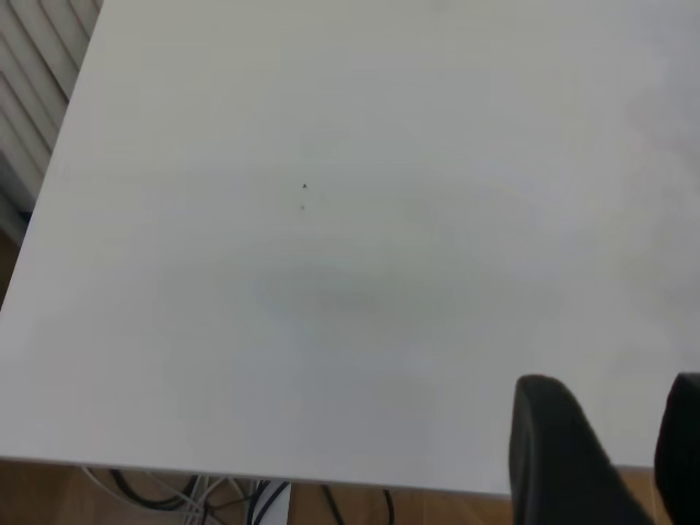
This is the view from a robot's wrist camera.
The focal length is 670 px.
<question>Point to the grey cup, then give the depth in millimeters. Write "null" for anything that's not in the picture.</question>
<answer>null</answer>
